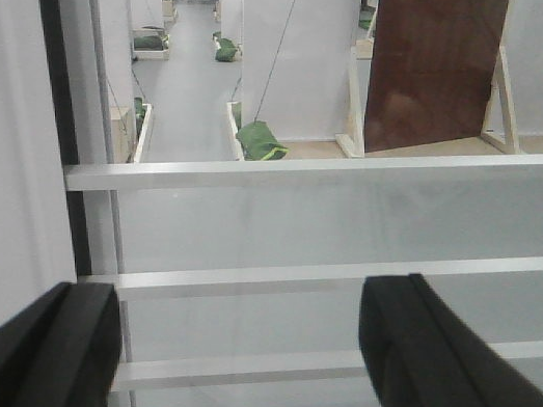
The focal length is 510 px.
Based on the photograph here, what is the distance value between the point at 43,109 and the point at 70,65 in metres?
0.03

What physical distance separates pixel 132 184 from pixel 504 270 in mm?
235

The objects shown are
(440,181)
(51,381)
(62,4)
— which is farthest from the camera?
(440,181)

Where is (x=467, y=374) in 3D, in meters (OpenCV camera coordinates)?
(0.031, 0.027, 0.086)

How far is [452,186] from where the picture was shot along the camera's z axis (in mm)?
305

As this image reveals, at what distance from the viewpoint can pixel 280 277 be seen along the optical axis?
31.3 centimetres

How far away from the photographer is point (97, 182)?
25.8 cm

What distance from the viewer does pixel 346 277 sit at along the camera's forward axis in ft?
1.05

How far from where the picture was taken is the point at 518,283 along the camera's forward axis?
13.40 inches

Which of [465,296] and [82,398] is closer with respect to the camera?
[82,398]

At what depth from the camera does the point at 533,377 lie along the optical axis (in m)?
0.38

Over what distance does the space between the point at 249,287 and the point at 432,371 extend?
0.23 m

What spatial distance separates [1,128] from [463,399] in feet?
0.84

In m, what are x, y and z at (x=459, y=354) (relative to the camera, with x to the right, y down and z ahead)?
(0.032, 0.026, 0.091)

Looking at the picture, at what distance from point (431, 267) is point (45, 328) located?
0.896 ft

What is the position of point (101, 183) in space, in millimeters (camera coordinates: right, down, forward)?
(-88, -10, 259)

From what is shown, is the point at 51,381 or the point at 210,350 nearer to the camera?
the point at 51,381

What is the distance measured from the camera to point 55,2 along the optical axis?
0.22 meters

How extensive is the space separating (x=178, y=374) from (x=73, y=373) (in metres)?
0.25

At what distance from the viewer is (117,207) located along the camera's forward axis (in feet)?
0.89

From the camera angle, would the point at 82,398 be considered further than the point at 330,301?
No

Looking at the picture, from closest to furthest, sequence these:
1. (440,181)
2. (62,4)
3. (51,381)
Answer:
(51,381)
(62,4)
(440,181)

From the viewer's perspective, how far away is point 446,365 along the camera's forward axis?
88 millimetres
